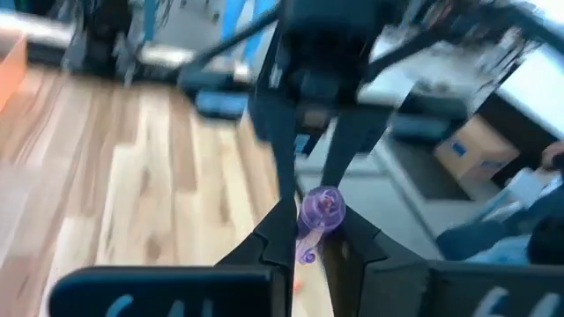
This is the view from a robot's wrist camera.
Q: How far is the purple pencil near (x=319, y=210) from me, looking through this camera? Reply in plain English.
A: 8 cm from the camera.
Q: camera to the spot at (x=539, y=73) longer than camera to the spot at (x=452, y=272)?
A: yes
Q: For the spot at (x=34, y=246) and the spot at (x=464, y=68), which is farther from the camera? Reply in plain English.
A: I think the spot at (x=464, y=68).
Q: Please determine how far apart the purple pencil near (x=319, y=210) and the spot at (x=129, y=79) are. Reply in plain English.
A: About 65 cm, straight-line.
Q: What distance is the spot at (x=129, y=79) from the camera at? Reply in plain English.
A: Looks like 61 cm.
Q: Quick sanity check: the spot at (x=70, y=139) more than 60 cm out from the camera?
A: no
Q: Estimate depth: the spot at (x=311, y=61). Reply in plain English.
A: Maybe 18 cm.
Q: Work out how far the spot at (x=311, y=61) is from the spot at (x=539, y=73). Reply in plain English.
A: My estimate is 339 cm.
